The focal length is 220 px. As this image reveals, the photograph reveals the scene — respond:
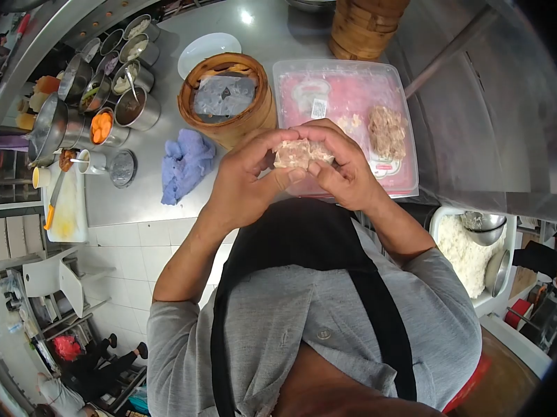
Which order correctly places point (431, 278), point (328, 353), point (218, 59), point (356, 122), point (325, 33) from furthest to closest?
1. point (325, 33)
2. point (356, 122)
3. point (218, 59)
4. point (431, 278)
5. point (328, 353)

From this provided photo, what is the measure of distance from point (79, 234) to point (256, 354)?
0.784 metres

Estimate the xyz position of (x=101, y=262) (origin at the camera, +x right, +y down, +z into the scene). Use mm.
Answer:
(-1584, 492, 1402)

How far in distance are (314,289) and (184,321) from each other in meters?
0.183

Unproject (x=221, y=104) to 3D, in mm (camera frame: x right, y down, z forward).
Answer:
(-86, -163, 299)

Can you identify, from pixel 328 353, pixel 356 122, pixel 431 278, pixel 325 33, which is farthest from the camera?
pixel 325 33

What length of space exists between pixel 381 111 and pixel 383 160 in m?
0.109

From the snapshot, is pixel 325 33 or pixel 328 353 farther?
pixel 325 33

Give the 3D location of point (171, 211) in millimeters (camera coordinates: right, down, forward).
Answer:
(-282, 6, 519)

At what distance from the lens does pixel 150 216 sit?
0.518 m

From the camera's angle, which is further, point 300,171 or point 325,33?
point 325,33

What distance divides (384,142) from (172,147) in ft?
1.619

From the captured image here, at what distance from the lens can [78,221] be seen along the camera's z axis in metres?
0.509

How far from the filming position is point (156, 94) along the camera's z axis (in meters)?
0.505

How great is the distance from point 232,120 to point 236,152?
0.312 ft

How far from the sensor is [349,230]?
0.999ft

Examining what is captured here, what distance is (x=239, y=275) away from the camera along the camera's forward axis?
247 mm

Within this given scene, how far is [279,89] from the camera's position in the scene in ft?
1.408

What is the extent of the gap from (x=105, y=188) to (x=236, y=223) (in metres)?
0.584

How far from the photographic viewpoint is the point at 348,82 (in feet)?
1.400

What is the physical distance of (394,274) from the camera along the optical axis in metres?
0.225

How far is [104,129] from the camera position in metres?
0.429
